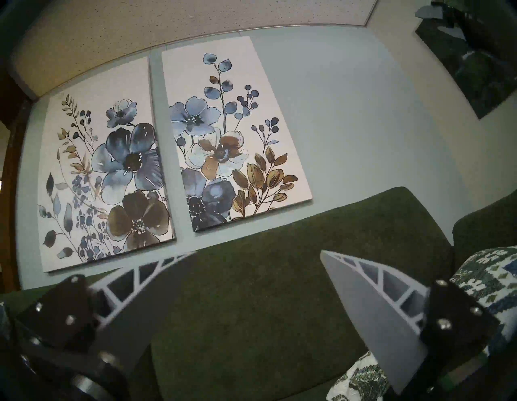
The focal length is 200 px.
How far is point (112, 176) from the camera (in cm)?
94.2
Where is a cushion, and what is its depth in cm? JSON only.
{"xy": [257, 326], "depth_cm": 45.1}
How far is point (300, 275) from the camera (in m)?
0.519
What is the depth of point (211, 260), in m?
0.566
